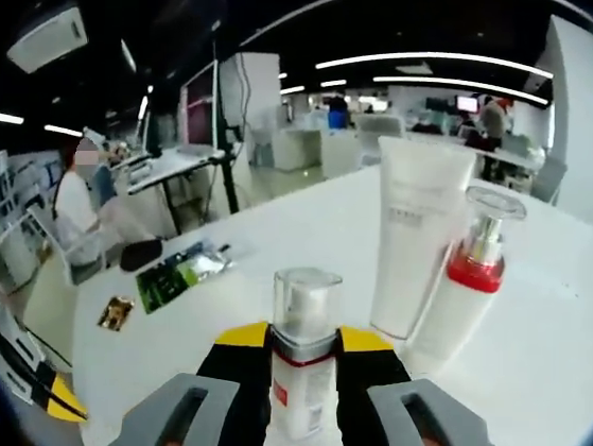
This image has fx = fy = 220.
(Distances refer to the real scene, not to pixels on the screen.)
Operator: Estimate the distance that separates the spot at (x=241, y=343) and the spot at (x=454, y=297).
Robot: 11.7cm
Operator: From the camera's point of view, is the spot at (x=258, y=147) more than 800cm away?
Robot: no
Operator: How much distance lies between the spot at (x=465, y=120) and the spot at (x=198, y=76), point to point?
Robot: 416.7cm
